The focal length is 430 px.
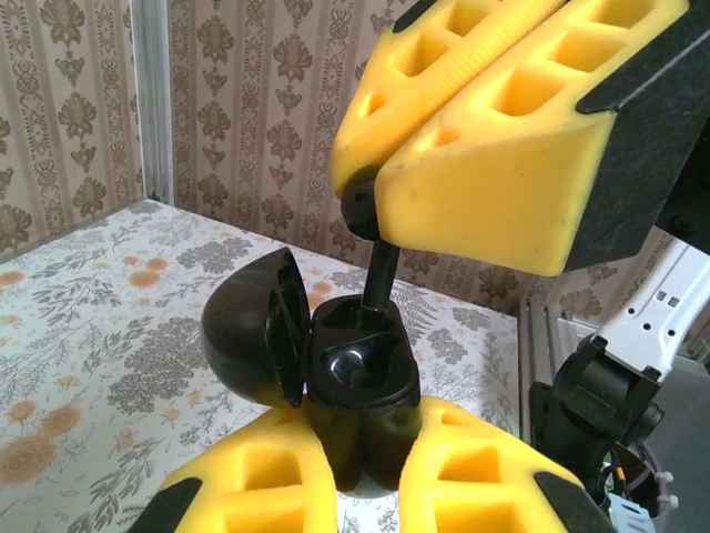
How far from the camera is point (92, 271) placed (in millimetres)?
603

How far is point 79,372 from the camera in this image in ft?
1.492

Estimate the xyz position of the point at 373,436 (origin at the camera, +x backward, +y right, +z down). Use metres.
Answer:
(-0.071, 0.002, 0.028)

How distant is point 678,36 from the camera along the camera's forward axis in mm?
64

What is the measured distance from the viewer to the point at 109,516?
34.4 centimetres

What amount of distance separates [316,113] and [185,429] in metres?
0.517

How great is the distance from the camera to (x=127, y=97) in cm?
74.8

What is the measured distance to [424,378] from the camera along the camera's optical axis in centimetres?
54.4

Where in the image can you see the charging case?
(361, 383)

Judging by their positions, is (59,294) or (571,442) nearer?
(571,442)

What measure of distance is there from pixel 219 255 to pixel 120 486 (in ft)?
1.280

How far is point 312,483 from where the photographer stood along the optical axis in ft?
0.199

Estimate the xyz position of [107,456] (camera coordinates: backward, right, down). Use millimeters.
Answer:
(-384, -226, 170)

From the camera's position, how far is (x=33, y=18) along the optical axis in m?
0.566

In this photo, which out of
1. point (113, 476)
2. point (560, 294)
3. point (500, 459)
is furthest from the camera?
point (560, 294)

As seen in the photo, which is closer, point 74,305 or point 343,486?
point 343,486

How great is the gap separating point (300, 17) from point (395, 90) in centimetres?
67.4

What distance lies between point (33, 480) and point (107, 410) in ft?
0.260
